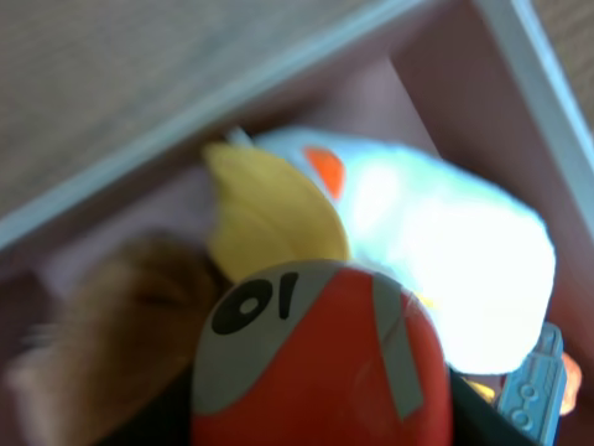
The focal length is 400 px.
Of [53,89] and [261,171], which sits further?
[53,89]

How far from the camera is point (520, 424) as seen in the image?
134 millimetres

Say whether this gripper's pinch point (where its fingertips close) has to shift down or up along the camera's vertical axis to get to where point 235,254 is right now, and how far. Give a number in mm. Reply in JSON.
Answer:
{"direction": "up", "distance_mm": 25}

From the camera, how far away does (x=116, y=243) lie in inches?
7.39

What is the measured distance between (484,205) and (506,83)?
3.8 centimetres

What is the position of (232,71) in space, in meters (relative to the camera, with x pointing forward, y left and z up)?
(0.183, 0.029, 0.068)

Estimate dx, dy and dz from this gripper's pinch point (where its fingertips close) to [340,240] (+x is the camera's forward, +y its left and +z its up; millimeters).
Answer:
(21, -7, 29)

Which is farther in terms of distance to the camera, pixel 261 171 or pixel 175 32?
pixel 175 32

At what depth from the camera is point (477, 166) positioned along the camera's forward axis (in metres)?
0.161

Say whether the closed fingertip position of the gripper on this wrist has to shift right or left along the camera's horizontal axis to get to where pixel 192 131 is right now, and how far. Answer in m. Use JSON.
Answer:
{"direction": "left", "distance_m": 0.033}

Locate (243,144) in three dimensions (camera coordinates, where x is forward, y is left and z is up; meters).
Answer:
(0.116, 0.015, 0.022)

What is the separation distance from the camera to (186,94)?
0.184 meters

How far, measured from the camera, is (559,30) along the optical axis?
18.8 cm

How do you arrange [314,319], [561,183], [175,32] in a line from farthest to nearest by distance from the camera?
[175,32] > [561,183] > [314,319]

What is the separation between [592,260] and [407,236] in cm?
5.9

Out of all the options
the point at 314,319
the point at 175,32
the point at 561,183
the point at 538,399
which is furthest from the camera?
the point at 175,32

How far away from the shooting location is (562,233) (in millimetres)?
127

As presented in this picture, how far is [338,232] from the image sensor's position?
0.380 ft

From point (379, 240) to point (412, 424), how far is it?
2.85 inches

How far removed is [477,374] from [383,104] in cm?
12.3

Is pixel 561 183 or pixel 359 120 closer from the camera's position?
pixel 561 183

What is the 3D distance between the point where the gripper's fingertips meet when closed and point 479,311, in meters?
0.066

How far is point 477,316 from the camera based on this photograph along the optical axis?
0.131 meters

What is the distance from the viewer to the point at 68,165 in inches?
7.28

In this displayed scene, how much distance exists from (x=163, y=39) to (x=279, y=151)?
9.3 centimetres

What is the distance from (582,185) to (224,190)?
0.102 metres

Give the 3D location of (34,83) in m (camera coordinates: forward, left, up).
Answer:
(0.180, 0.113, 0.060)
